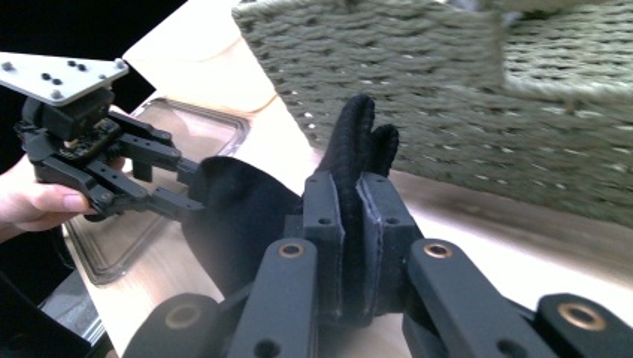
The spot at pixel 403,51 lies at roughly 13.8 centimetres from the camera.
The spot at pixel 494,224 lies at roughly 16.3 centimetres from the camera.
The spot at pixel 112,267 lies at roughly 27.7 centimetres from the camera.
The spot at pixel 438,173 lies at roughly 18.8 centimetres from the camera.
